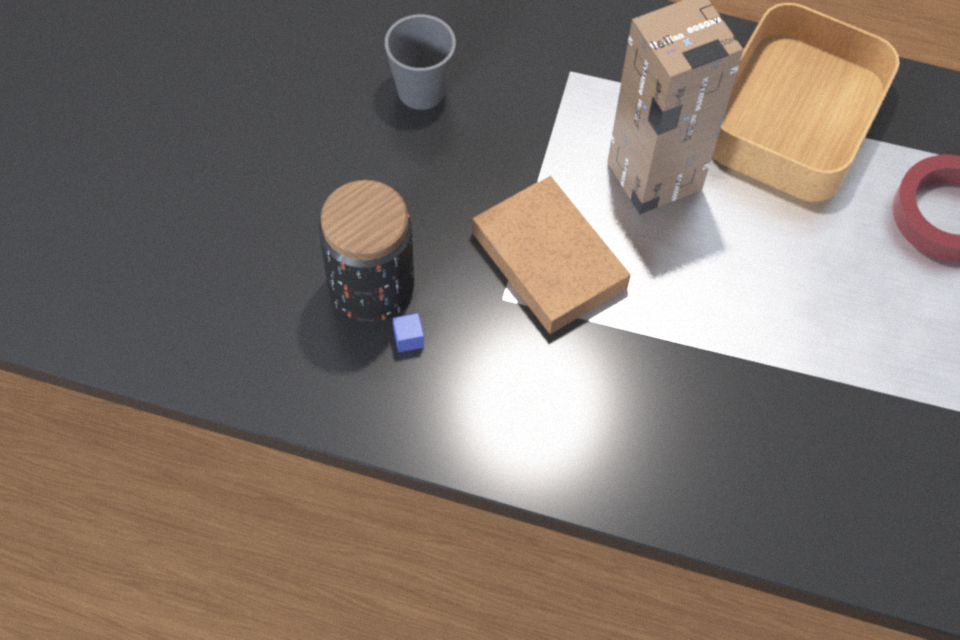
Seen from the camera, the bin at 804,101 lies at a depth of 1.42 meters.
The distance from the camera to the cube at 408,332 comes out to 1.27 meters.
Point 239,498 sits 2.04 meters from the camera.
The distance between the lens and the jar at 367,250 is 1.19 meters.
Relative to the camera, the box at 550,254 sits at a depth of 1.30 meters.
